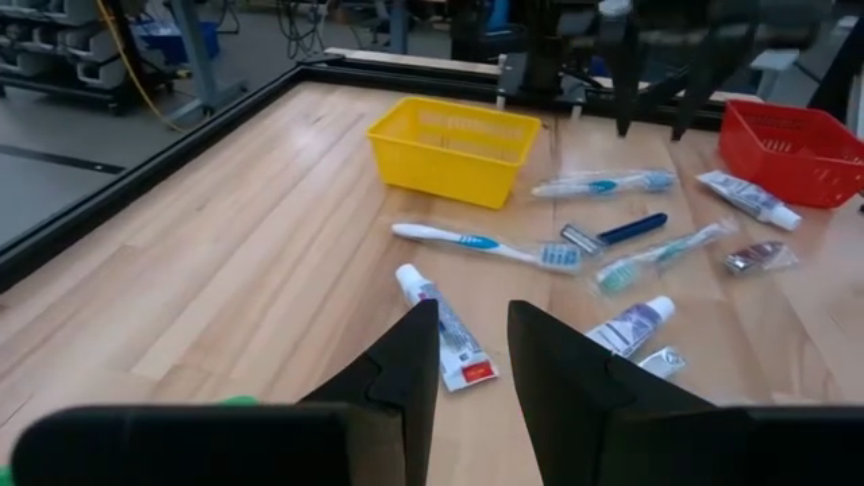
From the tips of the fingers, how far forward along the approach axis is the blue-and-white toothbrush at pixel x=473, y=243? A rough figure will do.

24 centimeters

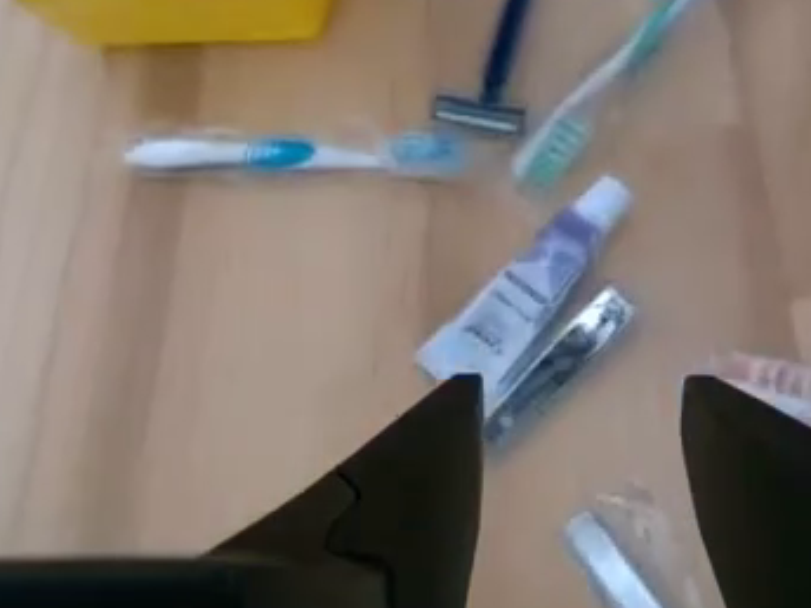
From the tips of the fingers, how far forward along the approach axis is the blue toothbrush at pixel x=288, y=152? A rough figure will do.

23 centimeters

